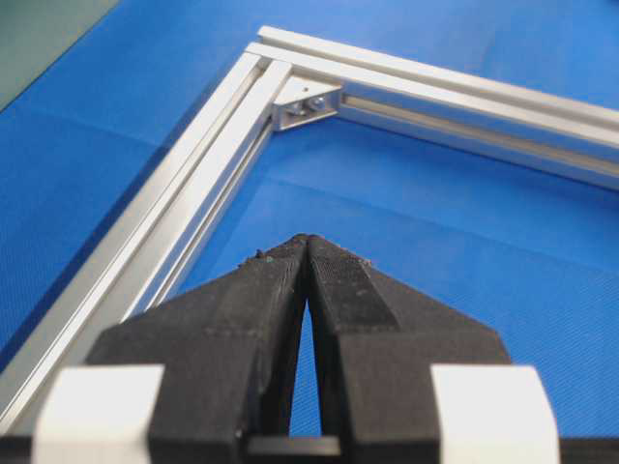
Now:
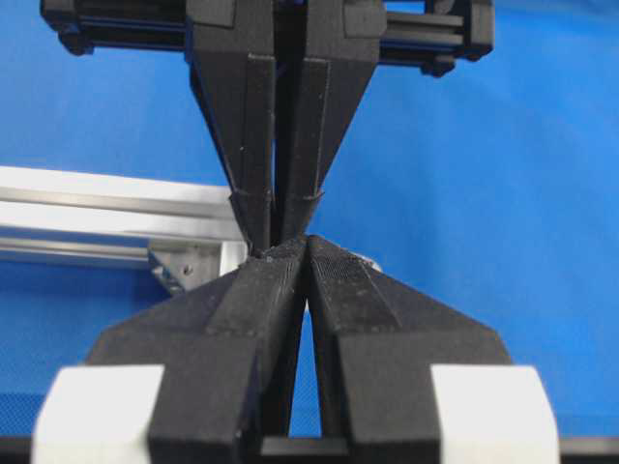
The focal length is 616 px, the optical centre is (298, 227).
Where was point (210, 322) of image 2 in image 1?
on the gripper
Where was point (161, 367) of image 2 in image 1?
on the gripper
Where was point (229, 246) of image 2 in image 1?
out of view
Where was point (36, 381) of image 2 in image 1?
[562, 249]
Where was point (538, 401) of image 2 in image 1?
on the gripper
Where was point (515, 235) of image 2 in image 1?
out of view
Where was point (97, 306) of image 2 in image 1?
[599, 211]
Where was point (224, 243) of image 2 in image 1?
out of view
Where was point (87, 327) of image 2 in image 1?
[594, 223]
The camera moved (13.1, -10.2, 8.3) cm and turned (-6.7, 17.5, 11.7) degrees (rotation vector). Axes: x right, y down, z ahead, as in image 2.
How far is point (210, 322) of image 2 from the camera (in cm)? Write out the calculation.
Match in image 1: it moves with the camera, so can't triangulate
Depth by eye ≈ 8.2 cm
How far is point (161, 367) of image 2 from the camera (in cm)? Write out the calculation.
Match in image 1: it moves with the camera, so can't triangulate
Depth by eye ≈ 7.0 cm
